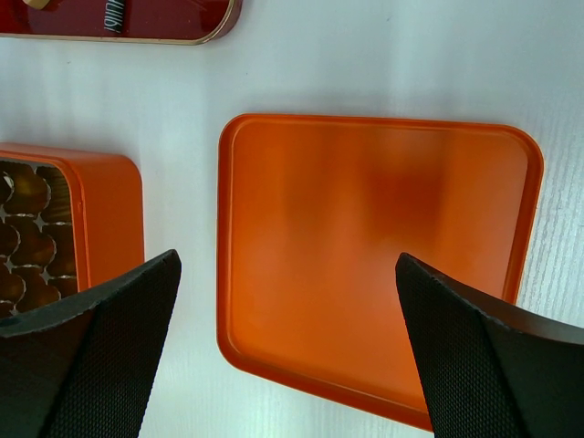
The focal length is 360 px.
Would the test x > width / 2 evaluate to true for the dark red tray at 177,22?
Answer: no
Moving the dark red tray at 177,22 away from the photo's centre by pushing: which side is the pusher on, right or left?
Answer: right
